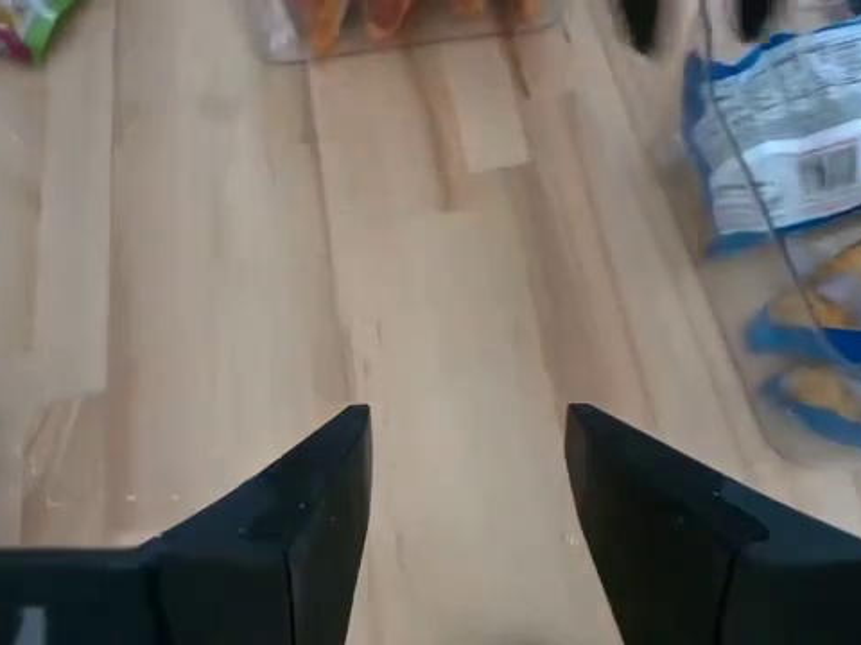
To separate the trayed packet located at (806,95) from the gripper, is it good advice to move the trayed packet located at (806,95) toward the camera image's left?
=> no
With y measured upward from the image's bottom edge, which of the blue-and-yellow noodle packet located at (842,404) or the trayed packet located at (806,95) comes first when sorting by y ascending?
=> the blue-and-yellow noodle packet
